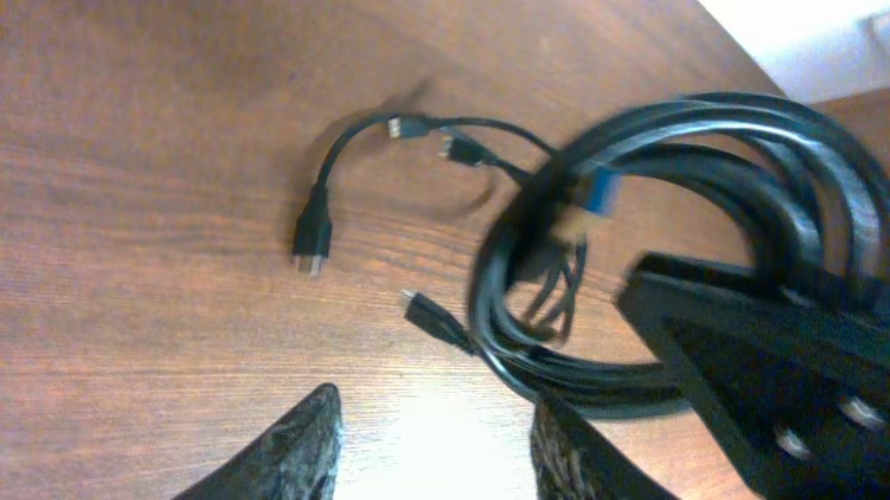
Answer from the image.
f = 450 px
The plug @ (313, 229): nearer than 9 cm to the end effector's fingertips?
no

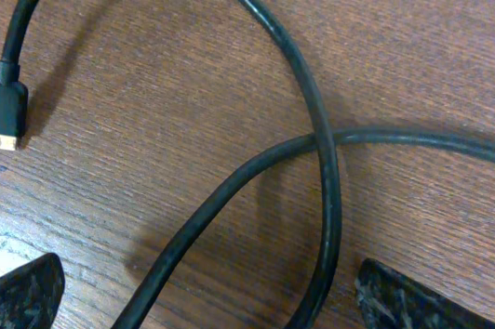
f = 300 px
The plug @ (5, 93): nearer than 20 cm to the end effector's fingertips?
yes

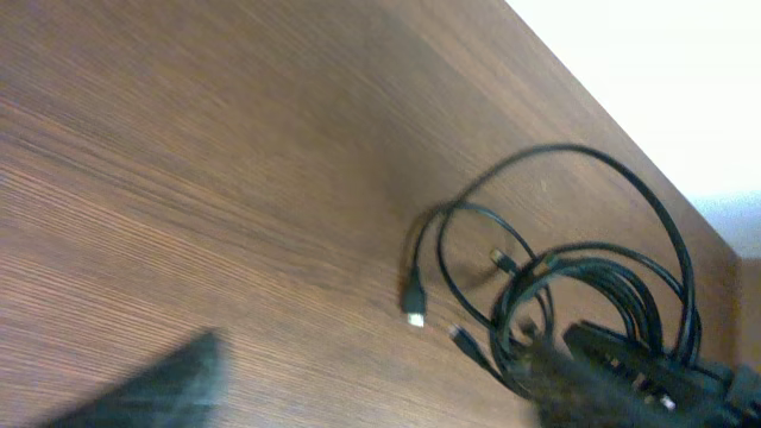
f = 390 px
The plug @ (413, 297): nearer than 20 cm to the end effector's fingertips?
no

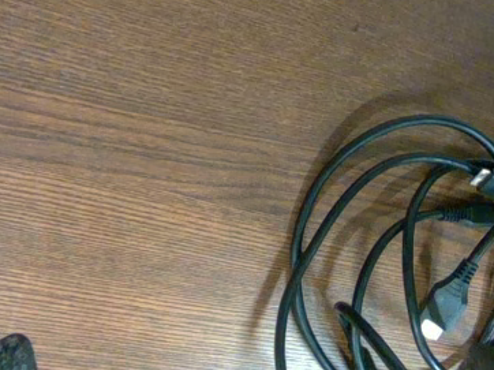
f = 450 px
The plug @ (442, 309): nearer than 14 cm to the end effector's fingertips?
no

